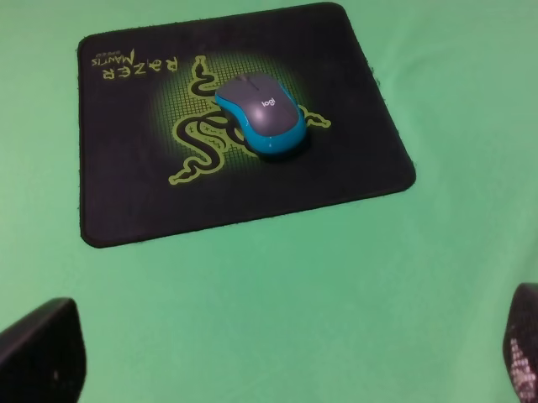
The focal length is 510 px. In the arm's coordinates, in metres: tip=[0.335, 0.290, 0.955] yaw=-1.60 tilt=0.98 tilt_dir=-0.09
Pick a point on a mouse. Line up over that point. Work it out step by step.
Mouse: at (261, 113)
Going straight down, the gripper lands: below the image
Error right in the image ≈ 0.006 m
Error up in the image ≈ 0.246 m
Image right, in the arm's axes = (cos(yaw), sin(yaw)) = (cos(-1.60), sin(-1.60)) = (-0.029, -1.000)
Image up, in the arm's axes = (-sin(yaw), cos(yaw)) = (1.000, -0.029)
Move = error right * image right + error up * image up = 0.006 * (-0.029, -1.000) + 0.246 * (1.000, -0.029) = (0.246, -0.013) m
Goal = tip + move = (0.335, 0.290) + (0.246, -0.013) = (0.581, 0.277) m
Length of the move = sqrt(0.246^2 + (-0.013)^2) = 0.246 m
Lined up already (within 0.02 m)? 0.246 >= 0.02, so no
